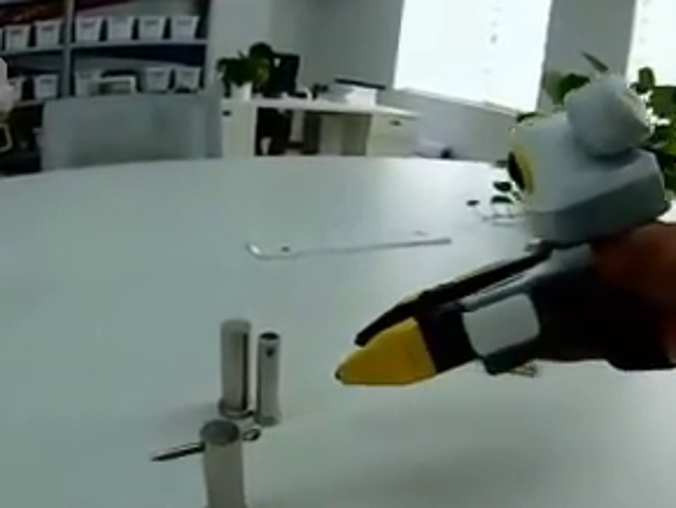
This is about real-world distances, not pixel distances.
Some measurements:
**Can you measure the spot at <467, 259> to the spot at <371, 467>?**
Taking depth into account, the spot at <467, 259> and the spot at <371, 467> are 41.7 cm apart.

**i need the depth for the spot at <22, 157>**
Judging by eye, the spot at <22, 157> is 364.1 cm from the camera.

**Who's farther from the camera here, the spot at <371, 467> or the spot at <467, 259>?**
Depth comparison of the spot at <371, 467> and the spot at <467, 259>: the farther is the spot at <467, 259>.

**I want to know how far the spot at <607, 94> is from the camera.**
Seen from the camera, the spot at <607, 94> lies at a depth of 18.7 cm.

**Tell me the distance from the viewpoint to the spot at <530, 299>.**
From the viewpoint of this photo, the spot at <530, 299> is 20.2 cm away.

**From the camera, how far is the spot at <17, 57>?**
The spot at <17, 57> is at a depth of 394.6 cm.

